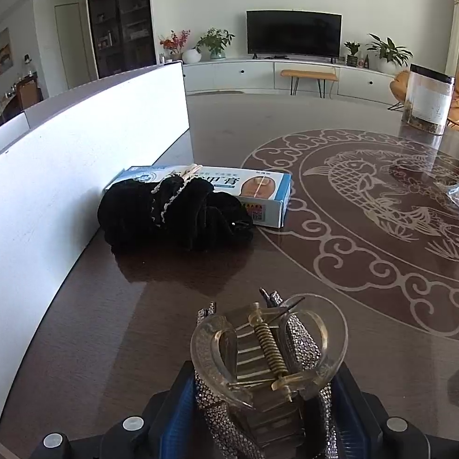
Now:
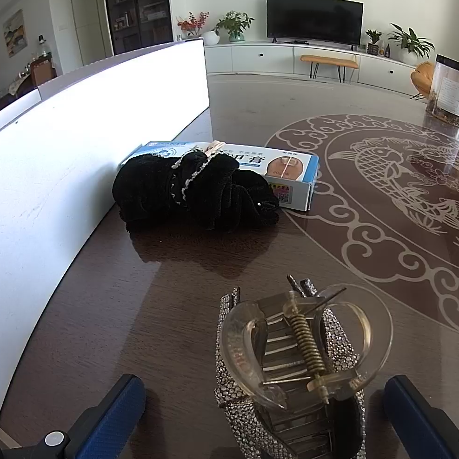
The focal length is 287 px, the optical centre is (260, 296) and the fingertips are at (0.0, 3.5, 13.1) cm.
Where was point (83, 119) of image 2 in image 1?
[69, 147]
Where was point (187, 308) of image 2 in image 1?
[169, 324]
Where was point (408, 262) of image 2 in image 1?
[379, 271]
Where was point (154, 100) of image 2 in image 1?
[135, 125]
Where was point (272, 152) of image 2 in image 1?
[246, 173]
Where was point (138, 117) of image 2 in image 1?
[120, 143]
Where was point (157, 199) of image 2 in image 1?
[139, 222]
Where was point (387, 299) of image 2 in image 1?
[358, 306]
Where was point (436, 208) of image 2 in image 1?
[408, 216]
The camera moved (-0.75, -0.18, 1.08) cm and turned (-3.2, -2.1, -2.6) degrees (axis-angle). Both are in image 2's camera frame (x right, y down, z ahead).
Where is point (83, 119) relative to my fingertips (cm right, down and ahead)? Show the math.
Same point in image 1: (69, 147)
Lens distortion: too large to triangulate
Depth by eye ≈ 13.9 cm
Right of the camera ≈ -12.0 cm
Down from the camera ≈ -12.0 cm
From the fingertips = (right, down, depth) − fingertips = (-12.0, -12.0, 13.9) − (0.0, 3.5, 13.1) = (-12.0, -15.5, 0.8) cm
If I closed now, would that point be between the fingertips? no
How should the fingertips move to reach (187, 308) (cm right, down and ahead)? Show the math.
Same point in image 1: (169, 324)
Lens distortion: small
Corrected for the turn = (169, 324) rotated by (3.2, 2.1, 2.6) degrees = (180, 304)
Parallax in x = 180 − 187 = -7 px, too small to triangulate
Depth by eye ≈ 15.0 cm
Right of the camera = (x − centre x) × depth / focal length = (187 − 260) × 15.0 / 287 = -3.8 cm
Down from the camera = (y − centre y) × depth / focal length = (308 − 296) × 15.0 / 287 = 0.6 cm
From the fingertips = (right, down, depth) − fingertips = (-3.8, 0.6, 15.0) − (0.0, 3.5, 13.1) = (-3.8, -2.9, 1.9) cm
If I closed now, would that point be between the fingertips? no
